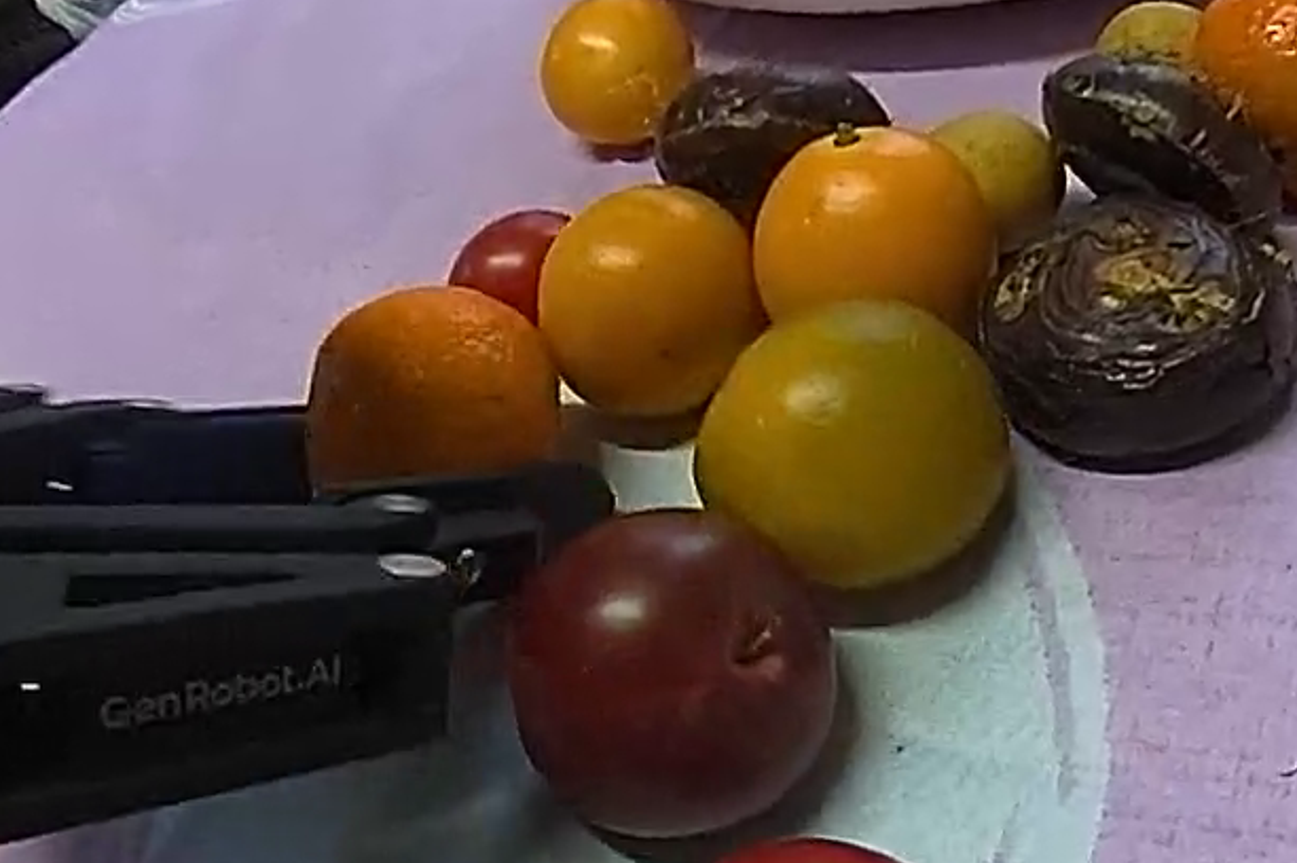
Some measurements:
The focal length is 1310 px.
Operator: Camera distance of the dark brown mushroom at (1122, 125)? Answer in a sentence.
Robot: In this image, the depth of the dark brown mushroom at (1122, 125) is roughly 182 millimetres.
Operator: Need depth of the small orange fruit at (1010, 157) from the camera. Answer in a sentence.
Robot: The camera sees the small orange fruit at (1010, 157) at a depth of 206 millimetres.
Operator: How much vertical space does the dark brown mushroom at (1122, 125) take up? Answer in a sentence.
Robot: As it sits, the dark brown mushroom at (1122, 125) is 33 millimetres tall.
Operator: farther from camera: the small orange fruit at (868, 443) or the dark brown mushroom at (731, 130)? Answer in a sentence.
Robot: Comparing how far the small orange fruit at (868, 443) and the dark brown mushroom at (731, 130) are from the camera, the farther is the dark brown mushroom.
